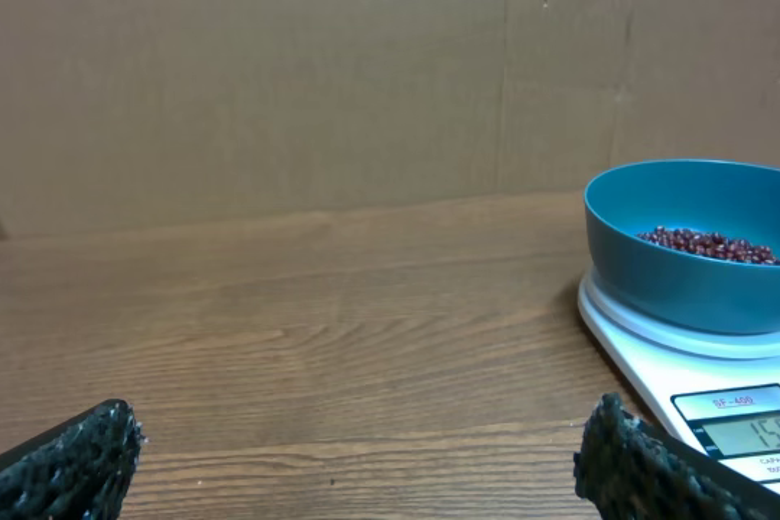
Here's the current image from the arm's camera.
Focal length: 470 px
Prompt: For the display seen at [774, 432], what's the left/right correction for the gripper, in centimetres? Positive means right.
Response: +22.3

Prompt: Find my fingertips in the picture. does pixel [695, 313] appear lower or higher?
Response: higher

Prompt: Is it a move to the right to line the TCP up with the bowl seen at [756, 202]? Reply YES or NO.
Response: YES

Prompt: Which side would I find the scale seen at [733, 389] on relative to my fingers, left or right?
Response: right

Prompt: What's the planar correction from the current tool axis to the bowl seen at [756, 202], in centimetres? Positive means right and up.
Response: [+29.7, -4.4]

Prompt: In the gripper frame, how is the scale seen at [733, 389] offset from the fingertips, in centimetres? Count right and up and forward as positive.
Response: [+21.8, -11.8, +14.5]

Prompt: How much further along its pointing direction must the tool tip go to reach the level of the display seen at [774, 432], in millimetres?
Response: 116

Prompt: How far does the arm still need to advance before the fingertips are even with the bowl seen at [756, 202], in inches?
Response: 10.6

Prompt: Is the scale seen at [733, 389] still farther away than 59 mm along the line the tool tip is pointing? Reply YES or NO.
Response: YES

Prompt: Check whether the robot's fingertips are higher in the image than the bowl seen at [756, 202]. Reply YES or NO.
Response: NO

